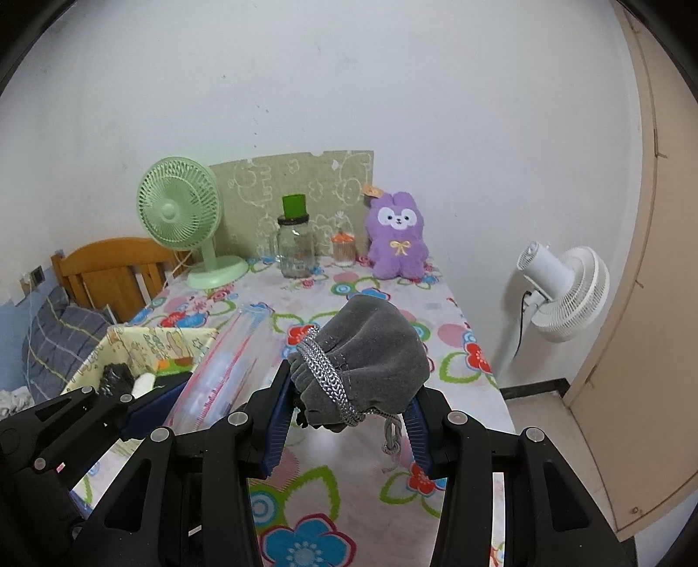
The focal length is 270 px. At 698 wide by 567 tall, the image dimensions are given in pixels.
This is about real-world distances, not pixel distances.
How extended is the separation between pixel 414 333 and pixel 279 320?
1.298 feet

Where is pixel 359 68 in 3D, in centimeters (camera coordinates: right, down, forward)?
(3.0, -56.0, 47.4)

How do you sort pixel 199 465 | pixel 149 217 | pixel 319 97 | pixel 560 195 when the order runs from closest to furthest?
pixel 199 465, pixel 149 217, pixel 319 97, pixel 560 195

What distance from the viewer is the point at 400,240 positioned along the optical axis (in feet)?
1.879

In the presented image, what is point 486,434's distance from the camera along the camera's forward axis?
66 millimetres

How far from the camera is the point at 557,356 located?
926mm

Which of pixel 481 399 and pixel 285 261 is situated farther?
pixel 285 261

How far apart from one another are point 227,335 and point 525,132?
0.829 meters

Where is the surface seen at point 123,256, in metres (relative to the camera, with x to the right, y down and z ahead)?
(-0.793, -0.152, 0.701)

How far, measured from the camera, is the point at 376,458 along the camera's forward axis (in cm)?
24.5

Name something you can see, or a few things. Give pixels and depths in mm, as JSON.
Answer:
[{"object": "white floor fan", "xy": [563, 287], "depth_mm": 529}, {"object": "grey drawstring pouch", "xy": [371, 348], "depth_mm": 99}]

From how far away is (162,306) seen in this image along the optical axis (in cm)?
52.3

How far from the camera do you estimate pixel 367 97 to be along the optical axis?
1.696ft

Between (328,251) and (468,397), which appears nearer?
(468,397)

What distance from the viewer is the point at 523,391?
1042 mm

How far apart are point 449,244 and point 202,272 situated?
0.669m

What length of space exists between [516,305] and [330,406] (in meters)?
0.915

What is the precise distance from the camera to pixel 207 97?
0.499 m
